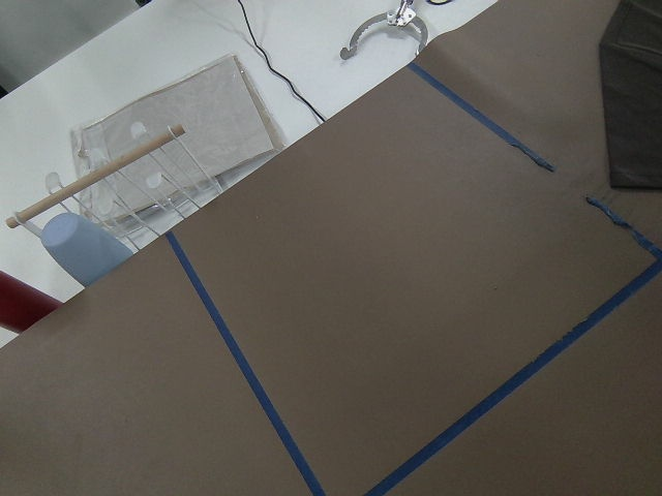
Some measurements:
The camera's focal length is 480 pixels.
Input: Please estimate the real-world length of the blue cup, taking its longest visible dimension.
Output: 3.7 inches.
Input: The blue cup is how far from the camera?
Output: 23.7 inches.
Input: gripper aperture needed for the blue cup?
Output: 2.6 inches.
